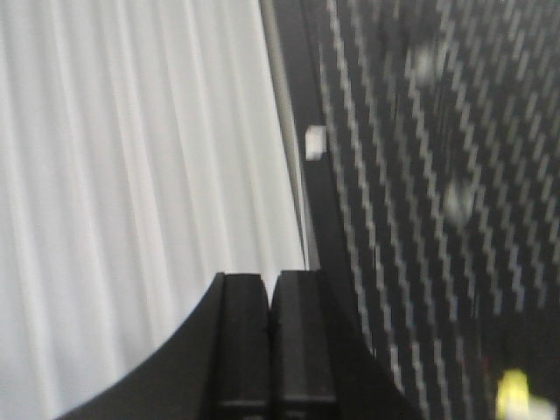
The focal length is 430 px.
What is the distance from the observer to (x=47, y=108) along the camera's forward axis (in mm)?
1021

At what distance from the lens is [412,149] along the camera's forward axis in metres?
0.303

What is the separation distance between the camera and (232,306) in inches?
3.81

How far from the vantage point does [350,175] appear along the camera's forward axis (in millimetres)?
307

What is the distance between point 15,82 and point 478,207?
104.7 cm

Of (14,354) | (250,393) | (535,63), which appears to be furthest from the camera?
(14,354)

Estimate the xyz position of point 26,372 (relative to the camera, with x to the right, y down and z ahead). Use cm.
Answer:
(-56.3, 42.0, 100.9)

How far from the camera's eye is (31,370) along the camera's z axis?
3.316 ft

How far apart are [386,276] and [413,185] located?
0.067 m

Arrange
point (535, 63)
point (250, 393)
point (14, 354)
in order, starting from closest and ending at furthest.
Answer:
1. point (250, 393)
2. point (535, 63)
3. point (14, 354)

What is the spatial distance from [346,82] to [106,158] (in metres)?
0.850

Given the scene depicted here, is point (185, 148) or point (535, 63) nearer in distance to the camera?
point (535, 63)

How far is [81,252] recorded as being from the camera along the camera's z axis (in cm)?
101.8

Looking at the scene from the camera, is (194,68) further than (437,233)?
Yes

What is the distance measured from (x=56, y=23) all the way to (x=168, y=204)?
19.37 inches

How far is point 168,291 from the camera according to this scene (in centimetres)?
102.7

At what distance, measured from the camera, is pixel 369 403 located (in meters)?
0.068

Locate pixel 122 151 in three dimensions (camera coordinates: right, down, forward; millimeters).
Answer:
(-353, -94, 1038)

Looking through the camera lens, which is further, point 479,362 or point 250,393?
point 479,362

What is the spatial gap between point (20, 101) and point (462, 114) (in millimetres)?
1016

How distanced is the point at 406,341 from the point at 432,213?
9.3 cm

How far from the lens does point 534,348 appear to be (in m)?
0.303

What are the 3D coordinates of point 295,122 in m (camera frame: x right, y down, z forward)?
(0.018, -0.049, 0.308)
